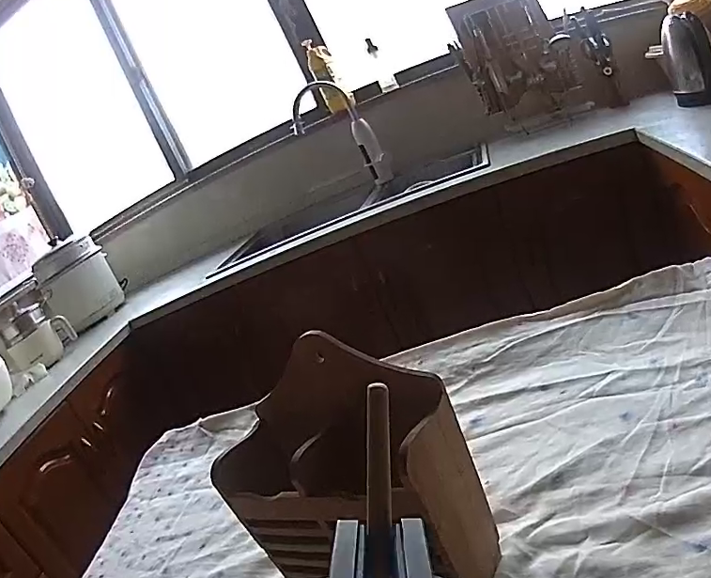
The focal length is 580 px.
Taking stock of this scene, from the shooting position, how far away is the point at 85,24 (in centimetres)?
204.8

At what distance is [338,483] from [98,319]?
1780mm

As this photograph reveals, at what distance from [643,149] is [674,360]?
84.7 cm

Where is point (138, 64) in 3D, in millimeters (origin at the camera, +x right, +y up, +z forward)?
(-857, 927, 2090)

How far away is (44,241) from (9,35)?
3.257 feet

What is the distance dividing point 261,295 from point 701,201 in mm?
1053

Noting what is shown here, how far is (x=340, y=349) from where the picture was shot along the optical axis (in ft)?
1.136

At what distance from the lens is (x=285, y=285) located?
1463 mm

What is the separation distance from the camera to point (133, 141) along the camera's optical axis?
2.212 m

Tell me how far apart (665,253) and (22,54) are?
2.573 m

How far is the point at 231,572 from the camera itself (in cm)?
45.6

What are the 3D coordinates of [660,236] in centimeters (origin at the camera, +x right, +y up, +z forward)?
(69.5, 14.4, 120.1)

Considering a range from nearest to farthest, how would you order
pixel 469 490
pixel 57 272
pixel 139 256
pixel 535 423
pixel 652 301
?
pixel 469 490 < pixel 535 423 < pixel 652 301 < pixel 57 272 < pixel 139 256

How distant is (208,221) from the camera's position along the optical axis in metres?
2.098

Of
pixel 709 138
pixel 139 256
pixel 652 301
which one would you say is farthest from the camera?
pixel 139 256

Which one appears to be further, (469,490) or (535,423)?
(535,423)

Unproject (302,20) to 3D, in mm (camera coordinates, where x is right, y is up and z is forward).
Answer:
(-190, 975, 1923)

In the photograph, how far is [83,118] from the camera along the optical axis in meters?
2.208

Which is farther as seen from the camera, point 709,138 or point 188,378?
point 188,378

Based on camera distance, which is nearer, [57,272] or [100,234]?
[57,272]

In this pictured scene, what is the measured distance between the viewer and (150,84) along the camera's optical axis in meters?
2.123

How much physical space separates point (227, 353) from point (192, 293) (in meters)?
0.195

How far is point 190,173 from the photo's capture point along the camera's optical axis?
220.6 cm
